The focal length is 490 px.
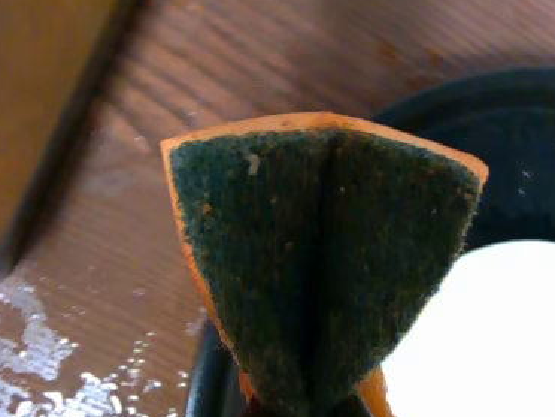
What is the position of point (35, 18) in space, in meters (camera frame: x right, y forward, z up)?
(-0.105, 0.220, 0.083)

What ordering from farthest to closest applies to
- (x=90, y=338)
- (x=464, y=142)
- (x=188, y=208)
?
(x=464, y=142)
(x=90, y=338)
(x=188, y=208)

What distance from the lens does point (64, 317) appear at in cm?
21.5

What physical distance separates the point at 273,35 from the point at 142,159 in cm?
8.6

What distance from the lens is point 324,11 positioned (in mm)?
241

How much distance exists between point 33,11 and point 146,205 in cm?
9.7

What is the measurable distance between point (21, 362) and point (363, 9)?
0.228 m

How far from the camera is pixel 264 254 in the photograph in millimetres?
73

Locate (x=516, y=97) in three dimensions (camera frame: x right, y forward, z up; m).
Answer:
(0.121, 0.239, 0.056)

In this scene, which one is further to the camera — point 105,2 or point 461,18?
point 461,18

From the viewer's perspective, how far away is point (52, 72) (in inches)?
8.64

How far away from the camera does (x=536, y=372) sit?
0.754 ft

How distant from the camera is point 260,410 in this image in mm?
74

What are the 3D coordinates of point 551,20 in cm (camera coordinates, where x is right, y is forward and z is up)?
(15.0, 25.8, 10.3)

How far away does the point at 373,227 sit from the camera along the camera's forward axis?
0.241 ft

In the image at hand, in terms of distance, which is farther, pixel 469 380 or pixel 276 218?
pixel 469 380

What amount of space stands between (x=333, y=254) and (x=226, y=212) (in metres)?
0.018

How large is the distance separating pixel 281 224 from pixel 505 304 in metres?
0.196

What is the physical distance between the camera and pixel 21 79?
0.714ft

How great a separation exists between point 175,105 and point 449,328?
0.546 ft

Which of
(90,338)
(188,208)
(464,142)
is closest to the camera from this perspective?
(188,208)

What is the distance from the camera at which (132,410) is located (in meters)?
0.216

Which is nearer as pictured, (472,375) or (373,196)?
(373,196)
